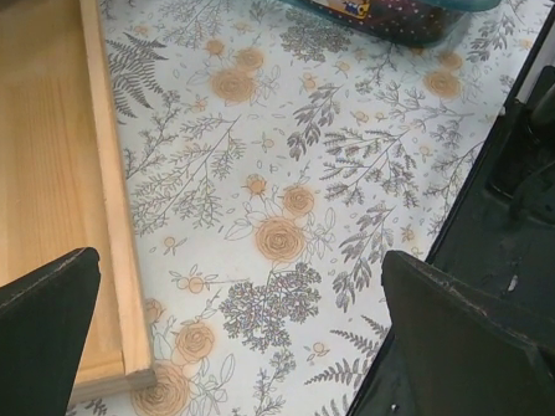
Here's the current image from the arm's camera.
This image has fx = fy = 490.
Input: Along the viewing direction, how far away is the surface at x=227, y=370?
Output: 34.1 centimeters.
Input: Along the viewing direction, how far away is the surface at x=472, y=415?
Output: 9.5 centimeters.
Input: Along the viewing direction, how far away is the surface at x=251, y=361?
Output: 34.7 centimeters.
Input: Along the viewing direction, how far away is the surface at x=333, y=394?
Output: 34.4 centimeters.
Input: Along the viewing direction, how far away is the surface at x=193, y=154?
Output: 42.9 centimeters.
